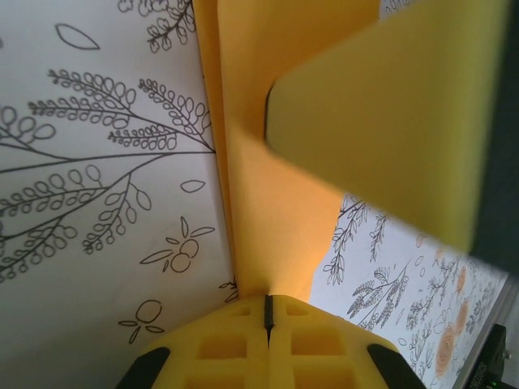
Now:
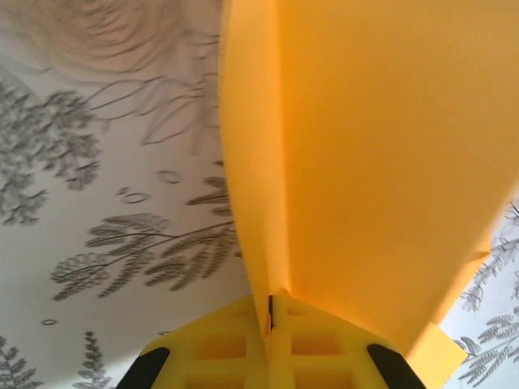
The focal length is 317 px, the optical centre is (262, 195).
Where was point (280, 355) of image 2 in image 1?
on the gripper
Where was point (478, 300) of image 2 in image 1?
[341, 270]
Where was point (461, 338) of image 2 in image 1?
hidden
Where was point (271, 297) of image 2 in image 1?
on the gripper
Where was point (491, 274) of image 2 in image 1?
[349, 238]
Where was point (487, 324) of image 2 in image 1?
[354, 295]
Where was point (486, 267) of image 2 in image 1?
[342, 231]
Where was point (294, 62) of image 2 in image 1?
out of view
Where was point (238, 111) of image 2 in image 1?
out of view
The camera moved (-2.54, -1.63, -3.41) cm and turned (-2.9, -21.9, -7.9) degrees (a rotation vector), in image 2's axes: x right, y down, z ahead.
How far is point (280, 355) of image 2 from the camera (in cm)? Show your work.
Match in image 1: it moves with the camera, so can't triangulate
Estimated depth: about 6.2 cm
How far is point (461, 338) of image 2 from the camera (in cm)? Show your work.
Match in image 1: hidden, so can't triangulate
Estimated depth: about 14.4 cm
